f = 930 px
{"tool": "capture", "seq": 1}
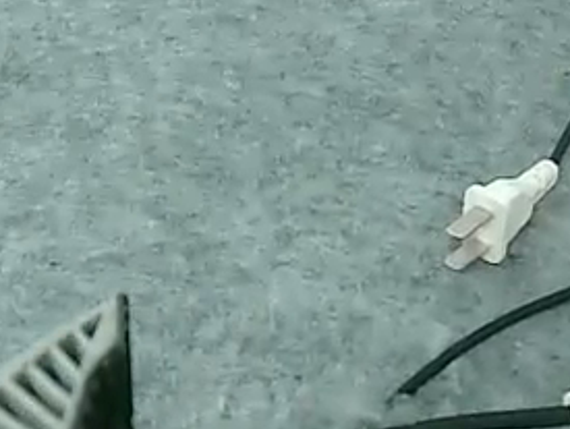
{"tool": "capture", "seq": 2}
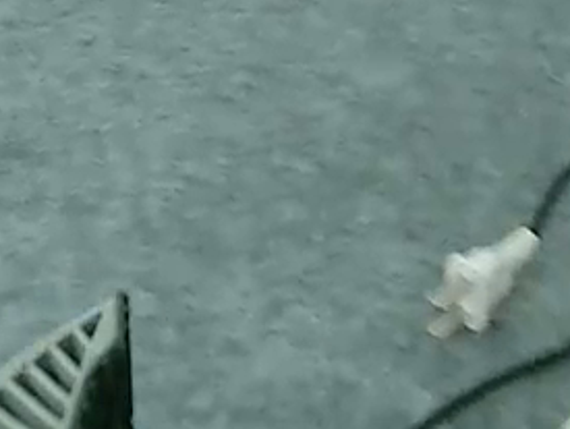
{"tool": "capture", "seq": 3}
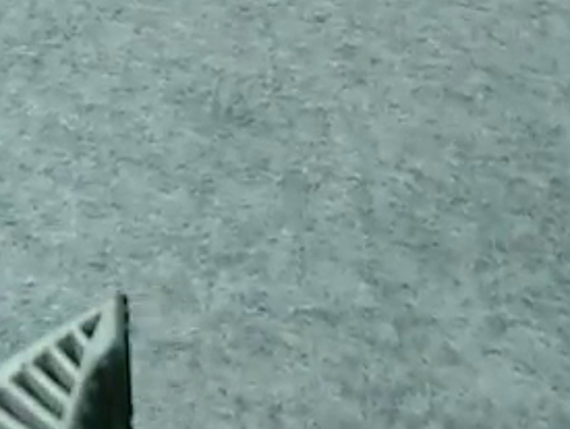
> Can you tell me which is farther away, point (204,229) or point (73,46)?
point (73,46)
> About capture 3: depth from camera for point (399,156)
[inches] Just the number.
13
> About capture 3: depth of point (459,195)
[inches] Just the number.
13
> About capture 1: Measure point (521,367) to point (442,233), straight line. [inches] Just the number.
2
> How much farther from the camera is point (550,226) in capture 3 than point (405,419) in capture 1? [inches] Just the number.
2
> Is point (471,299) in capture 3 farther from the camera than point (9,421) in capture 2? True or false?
true
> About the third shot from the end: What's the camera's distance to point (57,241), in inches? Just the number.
11
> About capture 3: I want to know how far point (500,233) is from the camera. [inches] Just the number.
12
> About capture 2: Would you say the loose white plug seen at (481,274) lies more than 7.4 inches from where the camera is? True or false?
true
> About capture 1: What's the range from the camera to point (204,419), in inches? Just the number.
10
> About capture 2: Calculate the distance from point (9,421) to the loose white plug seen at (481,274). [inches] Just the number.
8
